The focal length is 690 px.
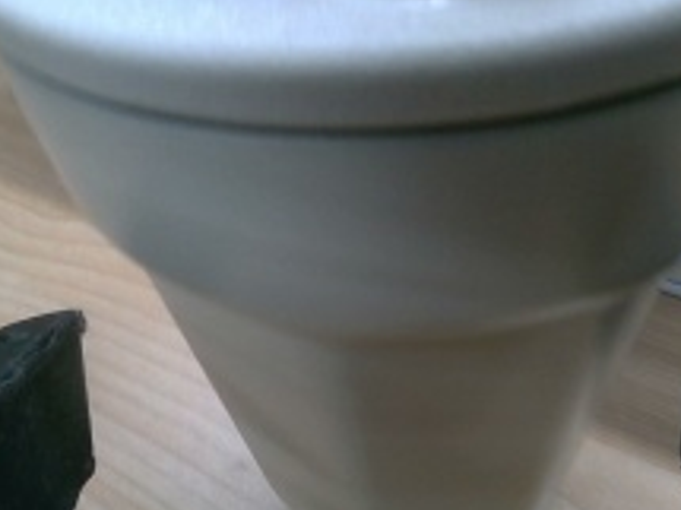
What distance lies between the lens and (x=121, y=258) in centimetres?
23.4

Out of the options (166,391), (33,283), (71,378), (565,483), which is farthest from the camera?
(33,283)

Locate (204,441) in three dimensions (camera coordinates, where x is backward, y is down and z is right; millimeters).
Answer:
(-182, 50, -37)

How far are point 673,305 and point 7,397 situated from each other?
178mm

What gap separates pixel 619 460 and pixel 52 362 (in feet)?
0.452

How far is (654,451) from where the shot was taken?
16.6 centimetres

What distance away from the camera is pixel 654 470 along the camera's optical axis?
16.3 cm

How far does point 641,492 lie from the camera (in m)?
0.159

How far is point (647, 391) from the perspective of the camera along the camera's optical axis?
177 millimetres

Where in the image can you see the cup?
(403, 235)

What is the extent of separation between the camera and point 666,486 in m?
0.160

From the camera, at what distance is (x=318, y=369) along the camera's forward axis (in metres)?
0.083

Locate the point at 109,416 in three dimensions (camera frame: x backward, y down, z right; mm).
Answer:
(-191, 46, -65)

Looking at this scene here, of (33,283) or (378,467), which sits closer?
(378,467)

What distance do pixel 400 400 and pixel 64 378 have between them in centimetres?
4.2

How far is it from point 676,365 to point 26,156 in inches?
9.72

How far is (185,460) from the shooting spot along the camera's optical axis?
179 mm

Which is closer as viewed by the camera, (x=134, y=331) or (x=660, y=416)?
(x=660, y=416)
